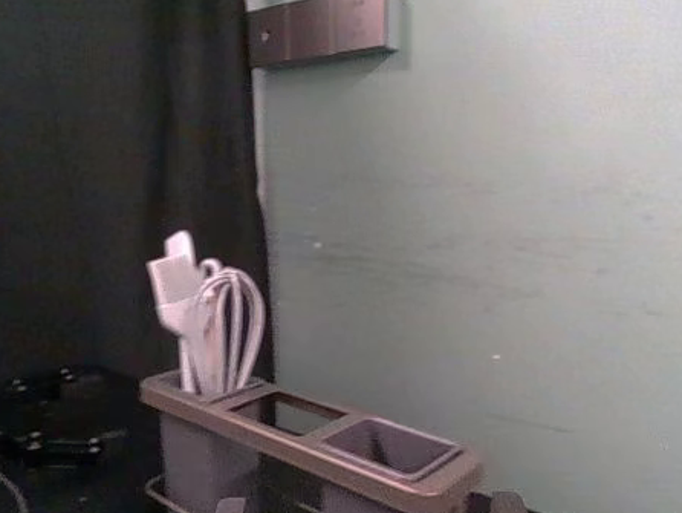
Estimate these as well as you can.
Figure out whether the point at (246, 391) or the point at (384, 109) is nearer the camera.
the point at (246, 391)
What distance is there between the point at (639, 274) and the point at (652, 227), in m?
0.059 meters
Find out if the point at (393, 444) is farther than 0.2 meters from the camera
True or false?
true
How far away from the viewer does the point at (639, 274) sit, in m?
0.738 meters
What's the distance to the point at (517, 198) from the camera position, in m?
0.812 meters
